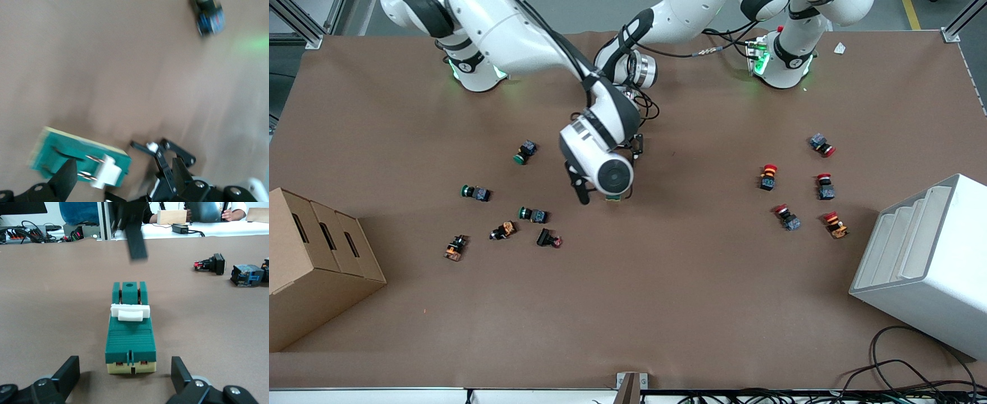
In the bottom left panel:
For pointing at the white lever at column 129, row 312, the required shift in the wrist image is up.
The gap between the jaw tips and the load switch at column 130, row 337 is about 4 centimetres.
